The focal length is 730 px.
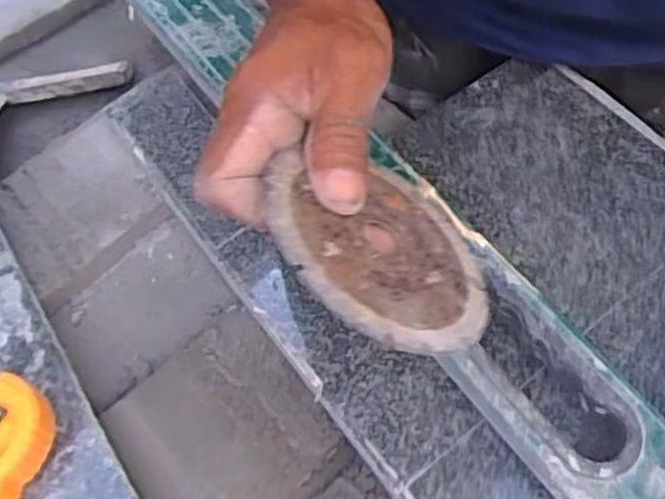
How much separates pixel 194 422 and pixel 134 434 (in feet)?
0.102

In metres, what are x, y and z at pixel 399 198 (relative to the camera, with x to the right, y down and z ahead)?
(0.032, -0.023, 0.328)

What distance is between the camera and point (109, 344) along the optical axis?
45.2cm

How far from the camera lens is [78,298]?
1.531 feet

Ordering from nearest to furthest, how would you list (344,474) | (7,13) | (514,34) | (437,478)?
(437,478), (344,474), (514,34), (7,13)

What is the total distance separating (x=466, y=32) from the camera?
1.508 ft

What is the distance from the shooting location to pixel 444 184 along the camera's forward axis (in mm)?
433

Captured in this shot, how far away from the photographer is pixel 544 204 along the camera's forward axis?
16.42 inches

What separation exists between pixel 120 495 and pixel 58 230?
0.174 metres

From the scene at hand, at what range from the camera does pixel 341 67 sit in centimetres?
29.5

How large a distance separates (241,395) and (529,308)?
0.160m

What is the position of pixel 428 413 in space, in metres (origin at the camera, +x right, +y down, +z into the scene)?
(0.050, 0.081, 0.370)

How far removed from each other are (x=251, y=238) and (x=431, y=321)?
0.174 m

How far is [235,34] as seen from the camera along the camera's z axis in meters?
0.478

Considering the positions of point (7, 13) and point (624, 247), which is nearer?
point (624, 247)

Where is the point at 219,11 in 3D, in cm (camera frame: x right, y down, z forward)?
(-7.3, -16.0, 49.2)

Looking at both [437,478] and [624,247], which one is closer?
[437,478]

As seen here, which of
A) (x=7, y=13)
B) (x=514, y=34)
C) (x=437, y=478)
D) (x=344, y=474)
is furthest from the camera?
(x=7, y=13)

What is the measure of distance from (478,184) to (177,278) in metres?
0.192

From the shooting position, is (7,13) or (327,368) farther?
(7,13)

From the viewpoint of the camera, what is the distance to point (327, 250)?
27.4cm

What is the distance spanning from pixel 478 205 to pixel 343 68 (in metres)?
0.159

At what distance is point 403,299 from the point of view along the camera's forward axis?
11.08 inches
